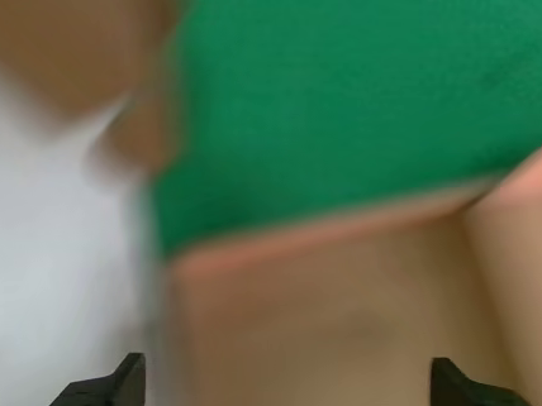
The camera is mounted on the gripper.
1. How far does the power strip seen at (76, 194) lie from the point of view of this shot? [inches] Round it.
I can't spot any power strip.
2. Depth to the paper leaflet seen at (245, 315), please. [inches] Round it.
I can't answer that: there isn't a paper leaflet in the photo.
